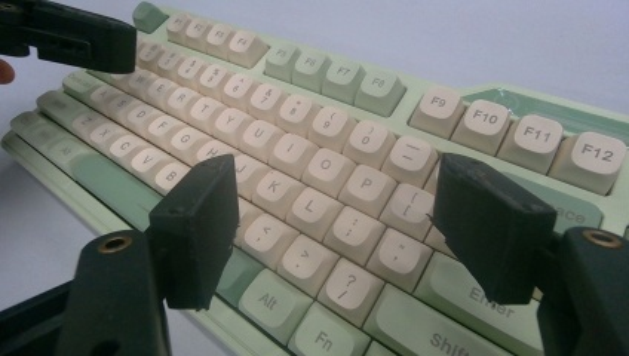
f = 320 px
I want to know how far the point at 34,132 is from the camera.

Approximately 183 mm.

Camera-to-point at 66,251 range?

Approximately 170 mm.

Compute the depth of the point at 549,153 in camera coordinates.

Approximately 115 mm.

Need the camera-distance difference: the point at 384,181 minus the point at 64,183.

Approximately -40 mm.

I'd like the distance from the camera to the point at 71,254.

Approximately 168 mm.

